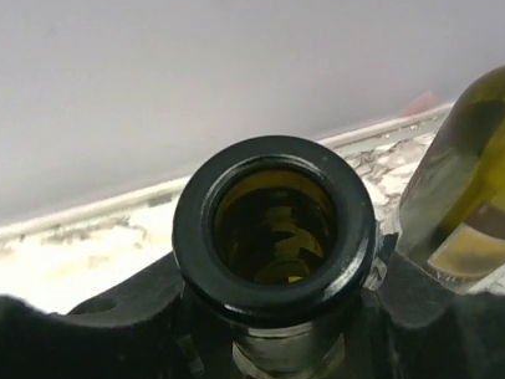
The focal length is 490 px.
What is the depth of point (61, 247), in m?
0.355
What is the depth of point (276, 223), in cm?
11.9
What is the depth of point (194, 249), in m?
0.090
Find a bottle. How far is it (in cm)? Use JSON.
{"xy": [275, 237], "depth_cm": 12.5}
